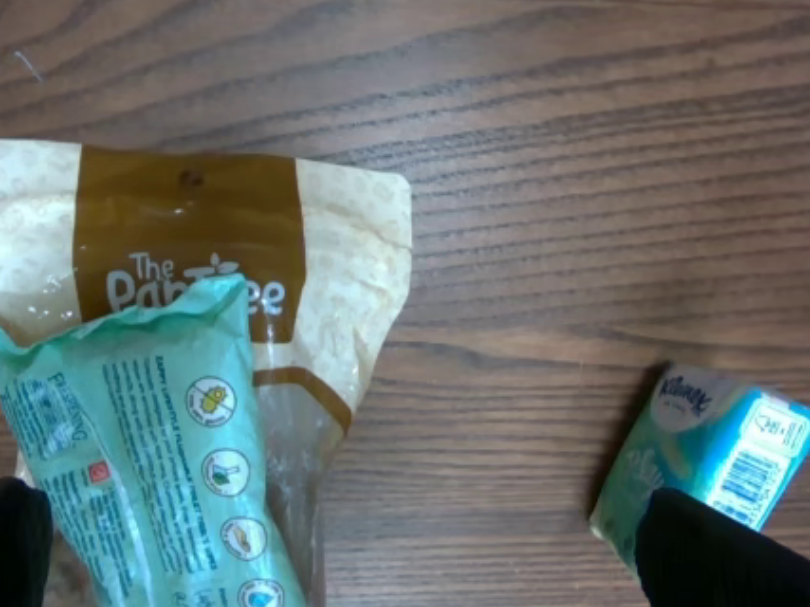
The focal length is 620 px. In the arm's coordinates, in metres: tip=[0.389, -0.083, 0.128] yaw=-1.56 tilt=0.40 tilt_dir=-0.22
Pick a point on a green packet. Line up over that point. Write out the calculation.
Green packet: pixel (128, 399)
Where the gripper would land: (304, 381)
Offset right in the image ≈ -0.046 m
Offset up in the image ≈ 0.003 m
Image right, in the arm's axes = (cos(yaw), sin(yaw)) = (cos(-1.56), sin(-1.56)) = (0.011, -1.000)
Image up, in the arm's axes = (-sin(yaw), cos(yaw)) = (1.000, 0.011)
Move = offset right * image right + offset up * image up = -0.046 * (0.011, -1.000) + 0.003 * (1.000, 0.011) = (0.002, 0.046) m
Target = tip + move = (0.389, -0.083) + (0.002, 0.046) = (0.391, -0.037) m
Length of the move = sqrt(0.002^2 + 0.046^2) = 0.046 m
Lined up already (within 0.02 m)? 0.046 >= 0.02, so no
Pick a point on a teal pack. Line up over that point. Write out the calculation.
Teal pack: pixel (721, 437)
Where the gripper would land: (304, 381)
Offset right in the image ≈ 0.132 m
Offset up in the image ≈ -0.016 m
Image right, in the arm's axes = (cos(yaw), sin(yaw)) = (cos(-1.56), sin(-1.56)) = (0.011, -1.000)
Image up, in the arm's axes = (-sin(yaw), cos(yaw)) = (1.000, 0.011)
Move = offset right * image right + offset up * image up = 0.132 * (0.011, -1.000) + (-0.016) * (1.000, 0.011) = (-0.015, -0.132) m
Target = tip + move = (0.389, -0.083) + (-0.015, -0.132) = (0.374, -0.215) m
Length of the move = sqrt((-0.015)^2 + (-0.132)^2) = 0.133 m
Lined up already (within 0.02 m)? 0.133 >= 0.02, so no
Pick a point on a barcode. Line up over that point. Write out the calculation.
Barcode: pixel (742, 497)
Where the gripper would land: (304, 381)
Offset right in the image ≈ 0.137 m
Offset up in the image ≈ -0.034 m
Image right, in the arm's axes = (cos(yaw), sin(yaw)) = (cos(-1.56), sin(-1.56)) = (0.011, -1.000)
Image up, in the arm's axes = (-sin(yaw), cos(yaw)) = (1.000, 0.011)
Move = offset right * image right + offset up * image up = 0.137 * (0.011, -1.000) + (-0.034) * (1.000, 0.011) = (-0.032, -0.137) m
Target = tip + move = (0.389, -0.083) + (-0.032, -0.137) = (0.357, -0.220) m
Length of the move = sqrt((-0.032)^2 + (-0.137)^2) = 0.141 m
Lined up already (within 0.02 m)? 0.141 >= 0.02, so no
